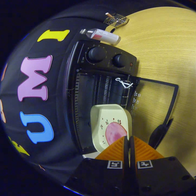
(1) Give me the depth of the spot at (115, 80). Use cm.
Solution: Looks like 23.9 cm.
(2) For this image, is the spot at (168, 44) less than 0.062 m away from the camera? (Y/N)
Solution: N
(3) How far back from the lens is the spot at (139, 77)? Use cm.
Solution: I'd say 20.4 cm.
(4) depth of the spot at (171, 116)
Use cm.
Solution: That's 16.3 cm.
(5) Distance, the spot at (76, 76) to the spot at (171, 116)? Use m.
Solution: I get 0.248 m.
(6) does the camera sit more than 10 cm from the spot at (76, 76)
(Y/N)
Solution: Y
